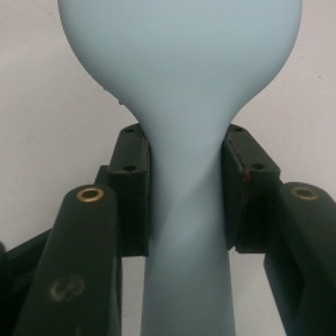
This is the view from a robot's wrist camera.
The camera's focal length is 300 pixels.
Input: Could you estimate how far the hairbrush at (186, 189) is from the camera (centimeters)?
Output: 9.0 cm
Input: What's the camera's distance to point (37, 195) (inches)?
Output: 6.5 in
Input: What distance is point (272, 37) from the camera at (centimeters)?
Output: 8.1 cm
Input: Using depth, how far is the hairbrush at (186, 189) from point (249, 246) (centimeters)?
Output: 2.4 cm
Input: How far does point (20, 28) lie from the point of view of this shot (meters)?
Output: 0.220 m
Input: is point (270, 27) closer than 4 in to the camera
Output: yes
